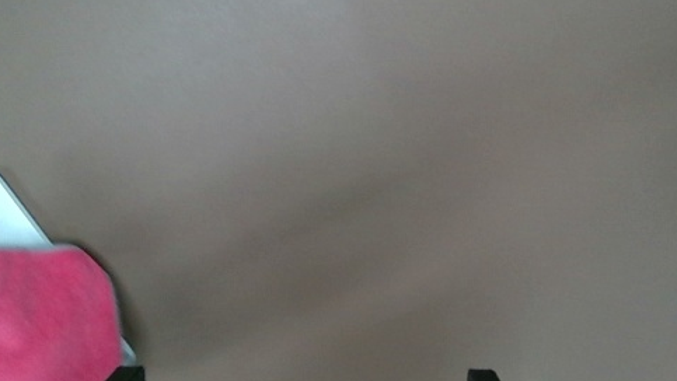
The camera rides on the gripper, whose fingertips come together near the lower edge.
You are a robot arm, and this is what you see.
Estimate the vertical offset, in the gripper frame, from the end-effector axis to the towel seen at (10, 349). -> Down 4.3 inches.
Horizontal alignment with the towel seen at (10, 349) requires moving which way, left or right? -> Left.
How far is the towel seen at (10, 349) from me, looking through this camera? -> 17.5 inches.
